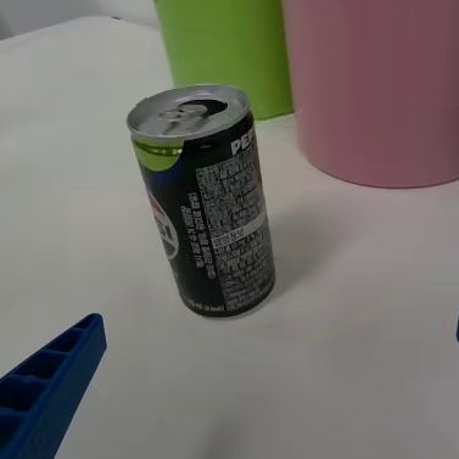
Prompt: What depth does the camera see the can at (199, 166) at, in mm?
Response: It's about 186 mm away.

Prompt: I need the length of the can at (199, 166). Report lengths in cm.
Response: 11.1 cm end to end.

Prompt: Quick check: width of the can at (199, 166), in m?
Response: My estimate is 0.048 m.

